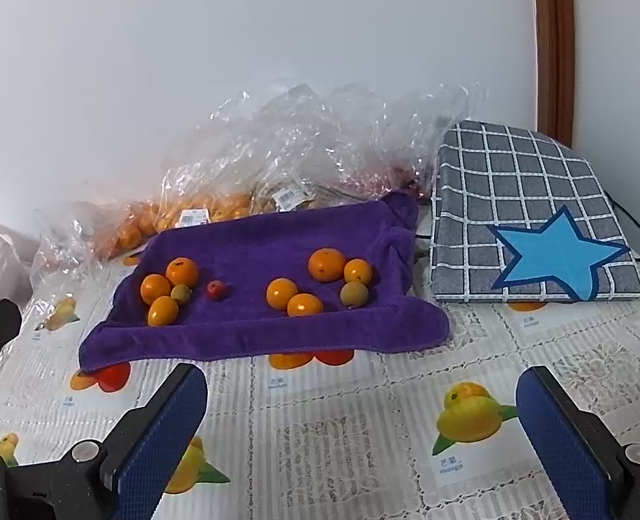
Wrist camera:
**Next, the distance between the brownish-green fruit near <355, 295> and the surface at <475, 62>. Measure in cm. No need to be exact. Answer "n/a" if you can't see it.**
49

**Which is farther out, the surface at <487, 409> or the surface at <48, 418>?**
surface at <48, 418>

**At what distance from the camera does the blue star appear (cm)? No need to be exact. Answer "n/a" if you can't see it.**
38

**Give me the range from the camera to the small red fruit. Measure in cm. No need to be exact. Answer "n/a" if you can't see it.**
46

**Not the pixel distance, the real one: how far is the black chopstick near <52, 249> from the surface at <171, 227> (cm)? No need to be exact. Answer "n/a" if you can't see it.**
n/a

